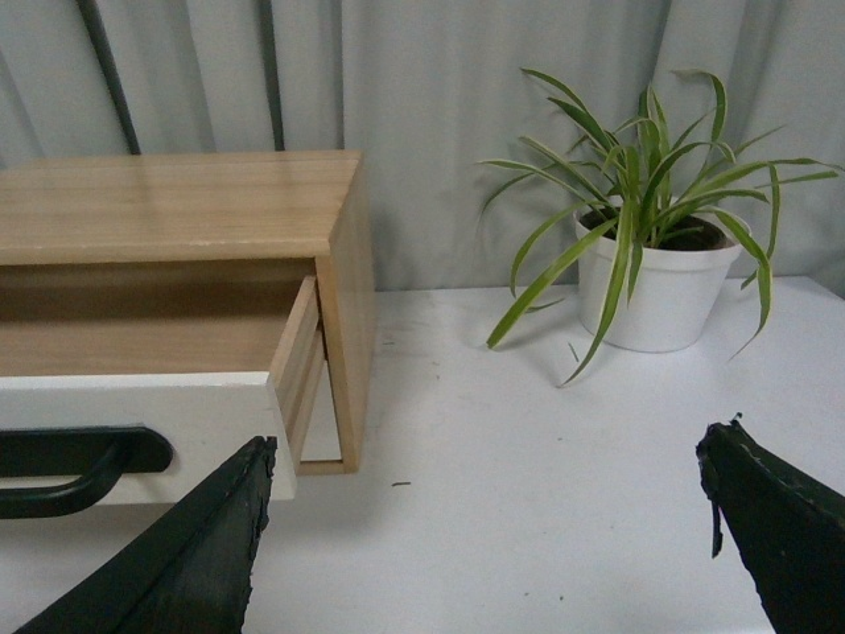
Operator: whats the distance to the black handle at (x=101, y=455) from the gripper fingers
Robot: 21.6 centimetres
